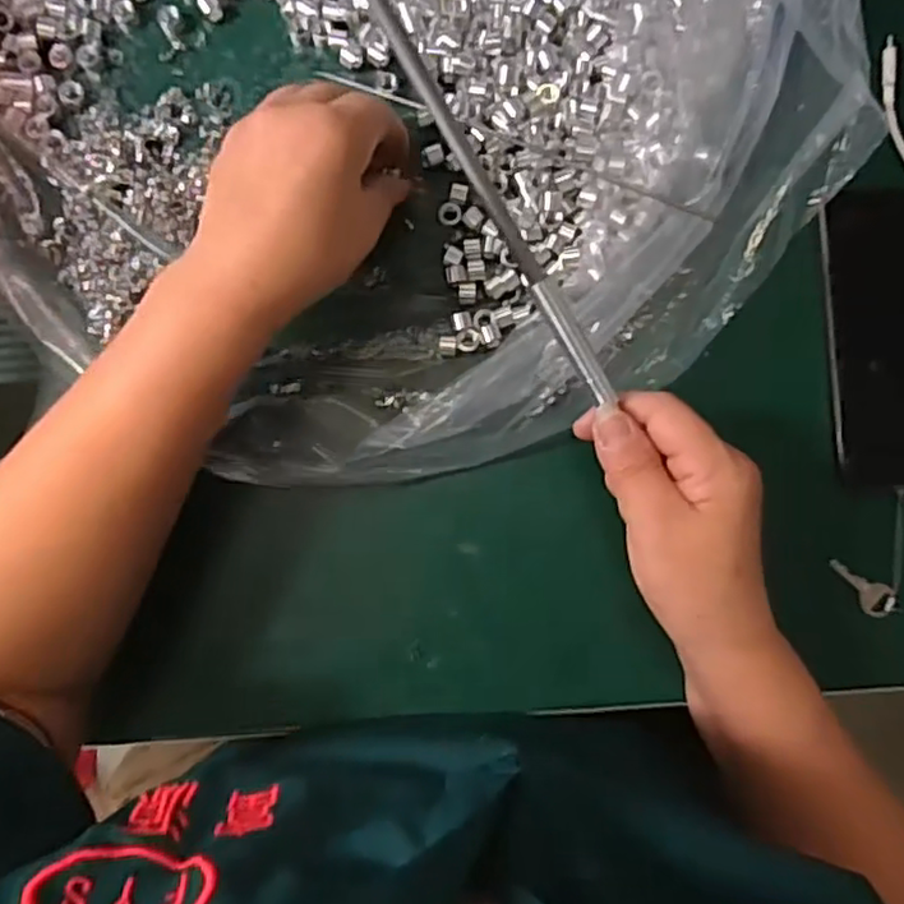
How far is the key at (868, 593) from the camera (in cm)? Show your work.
Edges: (830, 568), (898, 600)
Real size: about 4.0 cm
Apparent size = sqrt((898 - 830)^2 + (600 - 568)^2) = 75 px
Focal length: about 780 px
Distance from the camera = focal length * real size / apparent size = 780 * 4.0 / 75 = 41.6 cm
